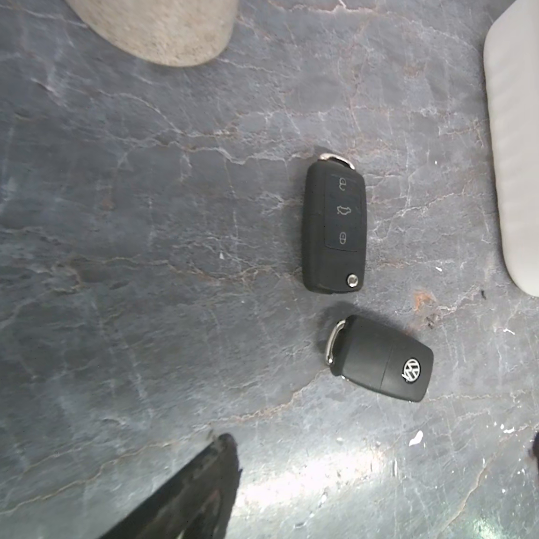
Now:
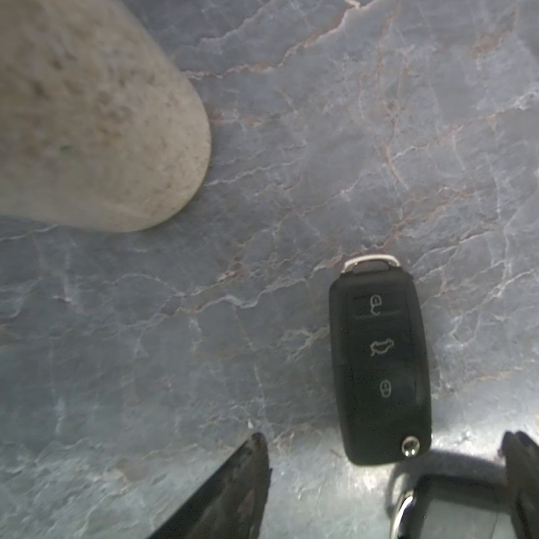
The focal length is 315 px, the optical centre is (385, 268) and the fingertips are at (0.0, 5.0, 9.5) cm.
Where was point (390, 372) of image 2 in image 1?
[346, 228]
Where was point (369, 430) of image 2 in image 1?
[328, 263]
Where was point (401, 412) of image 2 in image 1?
[349, 257]
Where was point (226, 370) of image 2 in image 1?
[208, 205]
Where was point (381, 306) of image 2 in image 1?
[345, 186]
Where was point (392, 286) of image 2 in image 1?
[352, 177]
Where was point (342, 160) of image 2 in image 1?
[322, 93]
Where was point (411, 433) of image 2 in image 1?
[353, 273]
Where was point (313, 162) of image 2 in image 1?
[303, 84]
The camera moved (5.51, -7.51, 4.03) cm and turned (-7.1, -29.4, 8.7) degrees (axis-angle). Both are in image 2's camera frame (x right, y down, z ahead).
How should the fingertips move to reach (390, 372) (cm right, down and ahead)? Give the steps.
Same point in image 1: (346, 228)
Lens distortion: small
Corrected for the turn = (346, 228) rotated by (7.1, 29.4, -8.7) degrees = (505, 176)
Parallax in y = 176 - 372 = -196 px
Pixels from centre = 176 - 268 = -92 px
Depth = (focal length × move down - pixels from centre × move ahead) / parallax = (315 × (-7.51) - (-92) × 4.03) / (-196) = (-2365.65 - (-370.76)) / (-196) = -1994.89 / (-196) = 10.2 cm
Right of the camera ≈ 0.1 cm
Down from the camera ≈ 3.1 cm
Offset = (right, down, depth) - fingertips = (0.1, 3.1, 10.2) - (0.0, 5.0, 9.5) = (0.1, -1.9, 0.7) cm
Between the fingers? maybe
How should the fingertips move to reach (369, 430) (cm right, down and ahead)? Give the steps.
Same point in image 1: (328, 263)
Lens distortion: small
Corrected for the turn = (328, 263) rotated by (7.1, 29.4, -8.7) degrees = (491, 218)
Parallax in y = 218 - 430 = -212 px
Pixels from centre = 218 - 268 = -50 px
Depth = (focal length × move down - pixels from centre × move ahead) / parallax = (315 × (-7.51) - (-50) × 4.03) / (-212) = (-2365.65 - (-201.5)) / (-212) = -2164.15 / (-212) = 10.2 cm
Right of the camera ≈ -0.5 cm
Down from the camera ≈ 4.9 cm
Offset = (right, down, depth) - fingertips = (-0.5, 4.9, 10.2) - (0.0, 5.0, 9.5) = (-0.5, -0.1, 0.7) cm
Between the fingers? maybe
